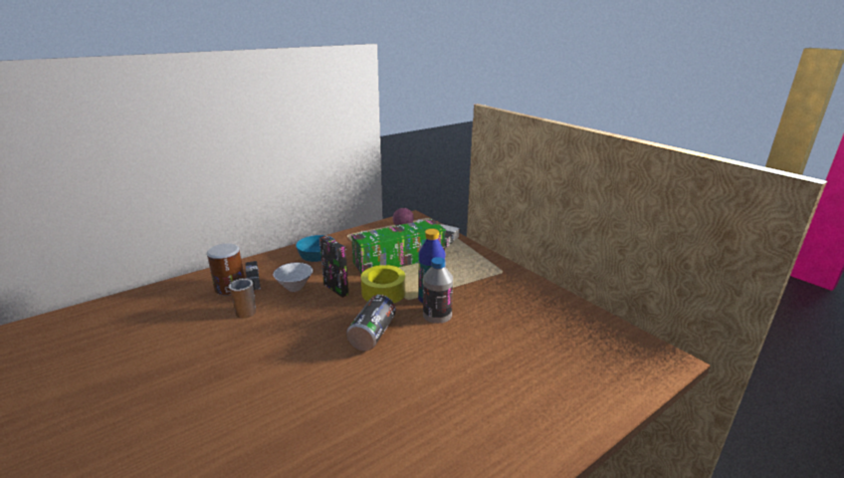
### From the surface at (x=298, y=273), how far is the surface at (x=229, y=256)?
6.8 inches.

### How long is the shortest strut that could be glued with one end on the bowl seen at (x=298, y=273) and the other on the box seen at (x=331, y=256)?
0.9 inches.

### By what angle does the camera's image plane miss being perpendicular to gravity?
64°.

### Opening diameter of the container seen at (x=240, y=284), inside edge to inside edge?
1.7 inches.

